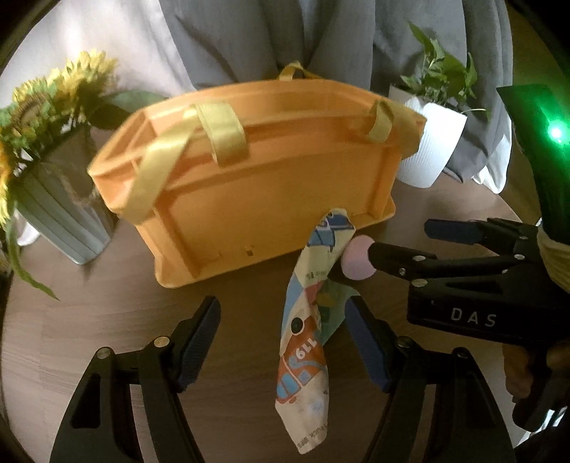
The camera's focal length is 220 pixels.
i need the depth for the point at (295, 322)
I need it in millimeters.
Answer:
139 mm
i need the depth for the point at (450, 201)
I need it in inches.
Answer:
11.7 in
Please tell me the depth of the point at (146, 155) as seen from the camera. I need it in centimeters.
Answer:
9.5 cm
